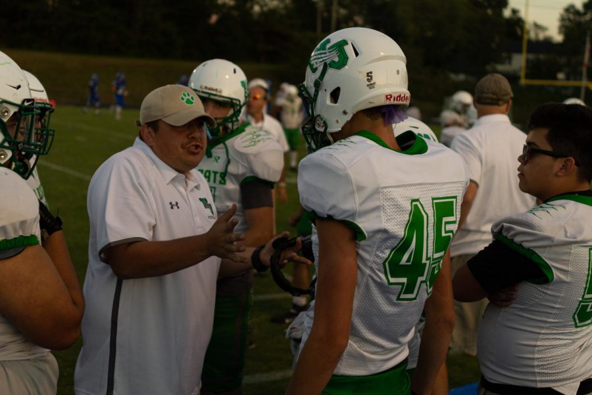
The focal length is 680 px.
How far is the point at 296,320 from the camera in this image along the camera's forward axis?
97.0 inches

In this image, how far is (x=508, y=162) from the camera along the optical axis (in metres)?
4.97

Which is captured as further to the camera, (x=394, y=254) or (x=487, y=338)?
(x=487, y=338)

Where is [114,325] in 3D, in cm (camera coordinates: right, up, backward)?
(-69, -49, -261)

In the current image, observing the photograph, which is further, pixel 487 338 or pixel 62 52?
pixel 62 52

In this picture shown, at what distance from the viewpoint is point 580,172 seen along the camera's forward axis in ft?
8.63

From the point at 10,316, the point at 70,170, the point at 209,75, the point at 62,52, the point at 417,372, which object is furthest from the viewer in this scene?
the point at 62,52

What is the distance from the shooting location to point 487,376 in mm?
2725

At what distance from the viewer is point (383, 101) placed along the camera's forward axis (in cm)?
221

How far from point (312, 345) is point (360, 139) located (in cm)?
63

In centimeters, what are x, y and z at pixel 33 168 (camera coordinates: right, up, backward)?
(-88, 10, -229)

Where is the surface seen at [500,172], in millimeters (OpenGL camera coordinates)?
(1489, 184, -4969)

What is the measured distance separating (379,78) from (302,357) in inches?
36.0

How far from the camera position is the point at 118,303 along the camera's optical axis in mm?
2615

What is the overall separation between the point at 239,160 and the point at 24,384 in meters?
2.05

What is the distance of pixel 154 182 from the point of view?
269cm

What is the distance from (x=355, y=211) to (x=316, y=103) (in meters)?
0.52

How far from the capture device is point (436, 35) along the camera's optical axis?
2270 inches

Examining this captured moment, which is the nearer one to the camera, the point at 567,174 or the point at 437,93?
the point at 567,174

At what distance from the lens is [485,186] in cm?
502

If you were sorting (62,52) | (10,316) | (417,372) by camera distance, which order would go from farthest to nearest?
1. (62,52)
2. (417,372)
3. (10,316)

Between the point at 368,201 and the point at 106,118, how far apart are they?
25.3 meters

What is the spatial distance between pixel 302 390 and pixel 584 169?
4.66 ft
